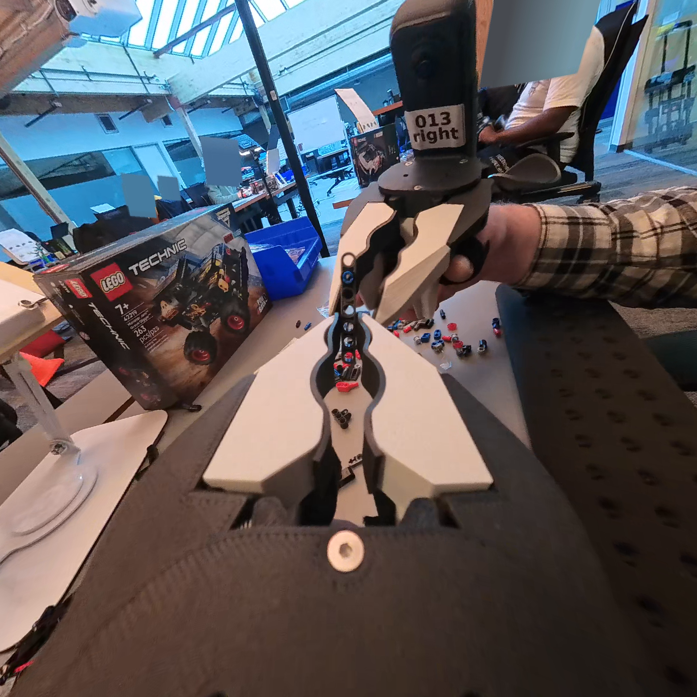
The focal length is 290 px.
- what is distance of point 634,569 to the camera
- 138 mm
- Out of point 641,22 and point 231,257, which one is the farther away?
- point 641,22
- Which object, point 549,455 or point 522,293, has more distance to the camera?
- point 522,293
- Compare point 323,327 with point 32,262: which one is closer to the camera?
- point 323,327
